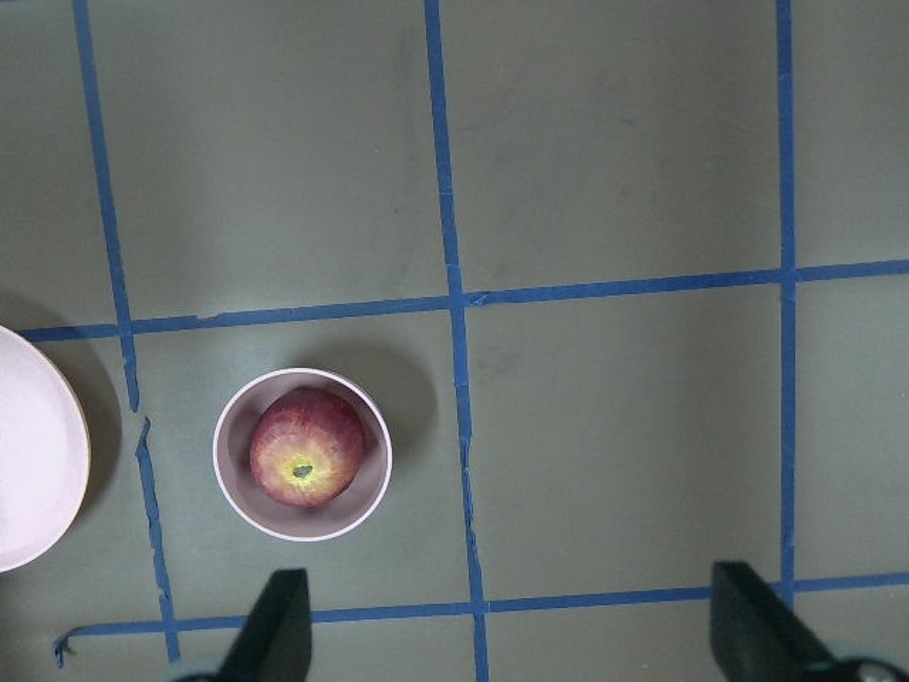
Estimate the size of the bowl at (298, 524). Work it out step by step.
Physical size ≈ 12.0 cm
Edge pixels: (213, 454), (391, 454)
Apparent size = 391 - 213 = 178 px
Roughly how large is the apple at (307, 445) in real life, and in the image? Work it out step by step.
Physical size ≈ 7.9 cm
Edge pixels: (307, 388), (307, 506)
Apparent size = 506 - 388 = 118 px
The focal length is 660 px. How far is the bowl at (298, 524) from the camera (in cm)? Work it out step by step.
Distance = focal length · physical size / apparent size = 660 · 12.0 / 178 = 44.5 cm
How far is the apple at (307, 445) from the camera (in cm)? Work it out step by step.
Distance = focal length · physical size / apparent size = 660 · 7.9 / 118 = 44.2 cm
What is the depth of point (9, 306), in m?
0.478
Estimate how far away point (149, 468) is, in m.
0.495
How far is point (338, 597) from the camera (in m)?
0.509
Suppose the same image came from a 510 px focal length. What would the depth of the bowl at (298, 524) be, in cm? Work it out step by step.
Distance = focal length · physical size / apparent size = 510 · 12.0 / 178 = 34.4 cm
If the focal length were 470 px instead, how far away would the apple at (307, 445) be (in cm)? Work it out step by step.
Distance = focal length · physical size / apparent size = 470 · 7.9 / 118 = 31.5 cm
